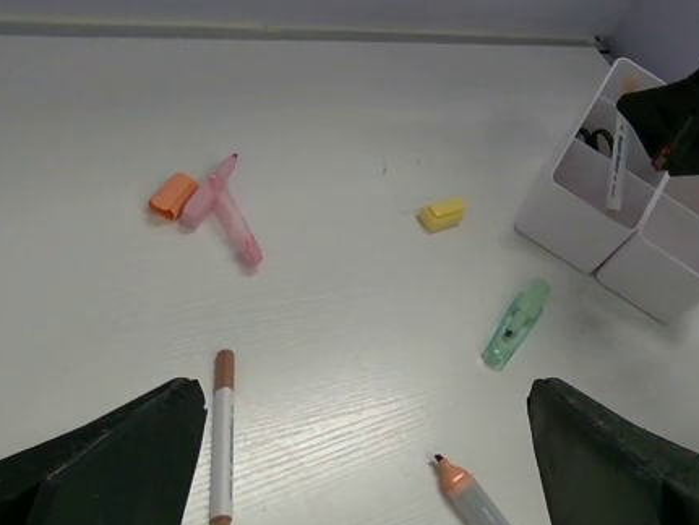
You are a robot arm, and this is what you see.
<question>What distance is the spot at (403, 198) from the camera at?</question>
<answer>Around 0.597 m</answer>
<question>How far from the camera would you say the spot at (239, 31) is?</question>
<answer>Around 0.682 m</answer>
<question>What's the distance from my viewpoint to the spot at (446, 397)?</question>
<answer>Around 0.478 m</answer>
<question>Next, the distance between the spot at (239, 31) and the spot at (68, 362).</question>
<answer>Around 0.411 m</answer>
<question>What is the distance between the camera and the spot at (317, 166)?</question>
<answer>Around 0.587 m</answer>
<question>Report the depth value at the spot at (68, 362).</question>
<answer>Around 0.409 m</answer>
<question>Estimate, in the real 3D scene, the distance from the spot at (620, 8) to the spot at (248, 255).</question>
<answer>Around 0.734 m</answer>
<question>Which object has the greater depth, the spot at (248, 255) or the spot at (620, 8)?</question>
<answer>The spot at (620, 8)</answer>
